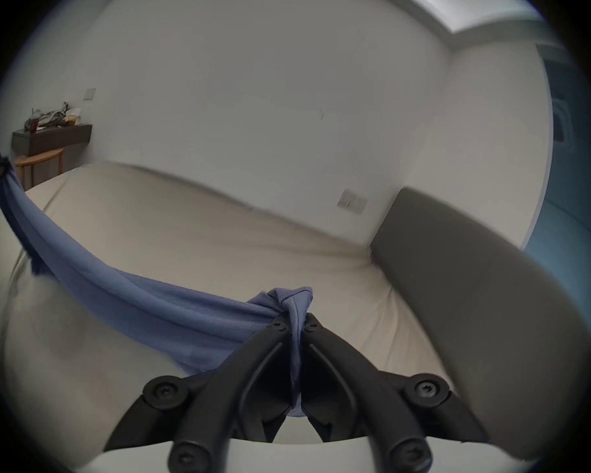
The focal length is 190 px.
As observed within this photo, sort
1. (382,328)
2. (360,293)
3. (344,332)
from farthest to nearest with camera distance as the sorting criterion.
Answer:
(360,293)
(382,328)
(344,332)

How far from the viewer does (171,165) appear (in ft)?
3.016

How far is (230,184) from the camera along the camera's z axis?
3.309 feet

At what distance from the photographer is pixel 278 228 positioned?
2.942 ft

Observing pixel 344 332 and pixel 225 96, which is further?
pixel 225 96

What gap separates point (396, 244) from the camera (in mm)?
972

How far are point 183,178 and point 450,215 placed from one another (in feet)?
4.732

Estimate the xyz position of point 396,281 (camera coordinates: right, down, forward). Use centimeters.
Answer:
(53.6, 23.9, 87.9)

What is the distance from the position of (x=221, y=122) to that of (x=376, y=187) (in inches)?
38.92

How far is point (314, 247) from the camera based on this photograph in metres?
0.871

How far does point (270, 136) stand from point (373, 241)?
36.44 inches

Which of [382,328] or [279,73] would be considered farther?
[279,73]

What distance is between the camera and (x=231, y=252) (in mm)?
589

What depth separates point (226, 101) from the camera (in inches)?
31.07

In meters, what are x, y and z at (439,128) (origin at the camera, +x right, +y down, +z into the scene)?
(0.936, -0.701, 0.828)

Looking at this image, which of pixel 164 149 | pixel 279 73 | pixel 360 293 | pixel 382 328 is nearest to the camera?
pixel 382 328

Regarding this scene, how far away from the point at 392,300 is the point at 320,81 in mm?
1154

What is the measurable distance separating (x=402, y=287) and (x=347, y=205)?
576 millimetres

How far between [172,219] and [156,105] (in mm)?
842

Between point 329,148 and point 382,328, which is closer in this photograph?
point 382,328

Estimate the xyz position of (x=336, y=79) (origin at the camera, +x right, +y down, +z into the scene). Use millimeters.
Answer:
(225, -859, 765)

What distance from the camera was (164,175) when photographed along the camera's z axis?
904 mm

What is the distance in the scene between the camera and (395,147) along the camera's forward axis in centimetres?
94.7
